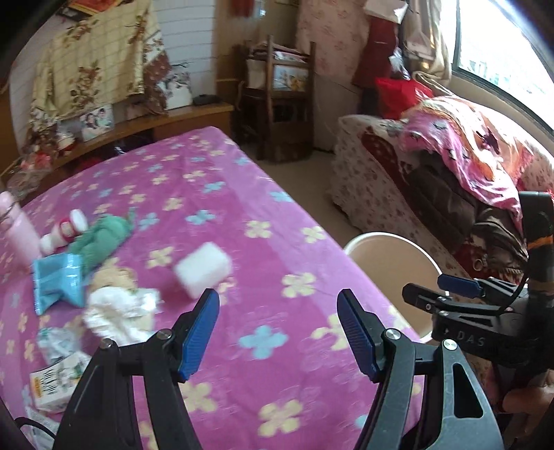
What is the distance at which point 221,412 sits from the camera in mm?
141

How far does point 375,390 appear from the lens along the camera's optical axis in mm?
158

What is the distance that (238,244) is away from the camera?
0.948 feet

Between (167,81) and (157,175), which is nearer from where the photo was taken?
(157,175)

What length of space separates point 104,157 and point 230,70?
114.3 centimetres

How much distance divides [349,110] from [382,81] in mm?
665

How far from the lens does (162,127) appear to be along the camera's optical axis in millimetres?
1076

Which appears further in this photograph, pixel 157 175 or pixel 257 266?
pixel 157 175

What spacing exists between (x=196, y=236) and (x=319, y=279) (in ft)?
0.592

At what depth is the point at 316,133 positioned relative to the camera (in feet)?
4.971

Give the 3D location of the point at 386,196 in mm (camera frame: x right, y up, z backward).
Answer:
(421, 160, -729)

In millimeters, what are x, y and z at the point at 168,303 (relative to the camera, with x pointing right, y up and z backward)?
(-125, -76, -217)

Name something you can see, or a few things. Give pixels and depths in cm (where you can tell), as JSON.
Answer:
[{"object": "purple flowered table", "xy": [242, 215], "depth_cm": 33.4}, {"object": "small white-and-red bottle", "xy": [64, 230]}, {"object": "white foam block", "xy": [203, 268], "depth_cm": 21.9}, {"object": "green cloth", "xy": [100, 239], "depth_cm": 22.9}, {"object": "small carton", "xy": [57, 383]}, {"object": "low shelf", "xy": [152, 121], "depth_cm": 102.8}]

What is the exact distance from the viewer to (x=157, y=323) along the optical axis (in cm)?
19.7

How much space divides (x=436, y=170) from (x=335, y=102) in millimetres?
1192

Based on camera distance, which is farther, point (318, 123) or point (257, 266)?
point (318, 123)

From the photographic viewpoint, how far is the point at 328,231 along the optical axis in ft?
3.219

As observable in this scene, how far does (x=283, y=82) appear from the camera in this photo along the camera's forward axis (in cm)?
114.2
